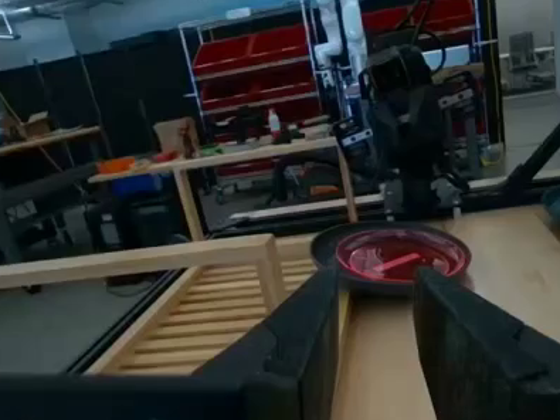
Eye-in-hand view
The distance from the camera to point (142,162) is 332 centimeters.
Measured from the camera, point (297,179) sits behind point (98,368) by 255 centimeters.
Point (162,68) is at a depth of 432 centimeters.
